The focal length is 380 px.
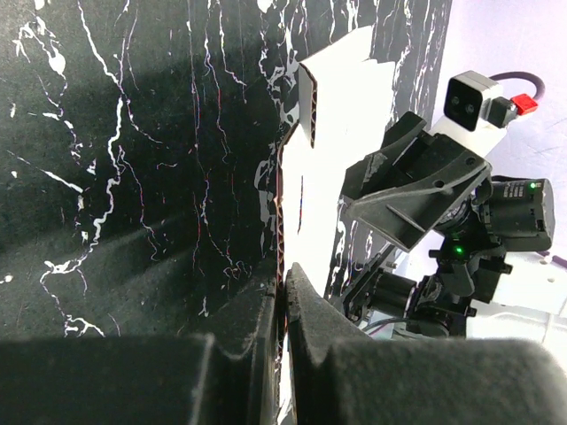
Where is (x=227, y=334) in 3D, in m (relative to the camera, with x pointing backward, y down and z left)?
(-0.073, 0.023, 0.011)

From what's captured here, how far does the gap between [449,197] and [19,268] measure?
29.7 centimetres

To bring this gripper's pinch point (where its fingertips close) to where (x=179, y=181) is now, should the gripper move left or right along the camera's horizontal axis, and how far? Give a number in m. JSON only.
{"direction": "left", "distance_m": 0.054}

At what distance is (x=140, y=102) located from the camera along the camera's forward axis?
0.566 feet

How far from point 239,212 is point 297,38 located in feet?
0.42

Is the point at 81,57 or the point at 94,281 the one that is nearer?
the point at 81,57

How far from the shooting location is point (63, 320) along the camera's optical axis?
16.5 cm

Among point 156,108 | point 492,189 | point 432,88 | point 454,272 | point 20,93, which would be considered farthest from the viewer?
point 432,88

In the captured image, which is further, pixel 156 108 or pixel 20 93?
pixel 156 108

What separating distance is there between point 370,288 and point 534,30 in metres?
0.48

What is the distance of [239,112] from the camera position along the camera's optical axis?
0.767 ft

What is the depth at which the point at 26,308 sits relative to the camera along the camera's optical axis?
150 millimetres

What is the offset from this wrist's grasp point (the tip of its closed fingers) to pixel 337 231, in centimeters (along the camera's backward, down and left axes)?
(-27.0, 0.2, -6.0)

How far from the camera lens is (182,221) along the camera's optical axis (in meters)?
0.21

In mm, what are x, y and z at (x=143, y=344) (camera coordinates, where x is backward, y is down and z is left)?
(-33, 11, 12)

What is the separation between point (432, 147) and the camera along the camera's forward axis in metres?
0.35

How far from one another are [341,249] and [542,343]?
0.858 ft

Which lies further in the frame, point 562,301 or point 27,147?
point 562,301

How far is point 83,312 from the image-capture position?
0.17 m

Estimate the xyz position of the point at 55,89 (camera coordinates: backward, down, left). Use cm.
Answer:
(-14.1, -4.5, 8.4)

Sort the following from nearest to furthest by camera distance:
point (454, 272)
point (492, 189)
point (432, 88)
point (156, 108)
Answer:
1. point (156, 108)
2. point (492, 189)
3. point (454, 272)
4. point (432, 88)

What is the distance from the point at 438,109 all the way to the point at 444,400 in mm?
758

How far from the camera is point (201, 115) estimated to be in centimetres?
20.7

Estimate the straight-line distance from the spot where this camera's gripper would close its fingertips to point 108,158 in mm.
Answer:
87

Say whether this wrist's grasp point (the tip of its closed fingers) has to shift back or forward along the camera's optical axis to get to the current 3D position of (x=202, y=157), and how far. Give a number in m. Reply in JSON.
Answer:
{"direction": "forward", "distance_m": 0.066}

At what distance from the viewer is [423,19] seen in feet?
1.66

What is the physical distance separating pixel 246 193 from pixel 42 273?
13.4 centimetres
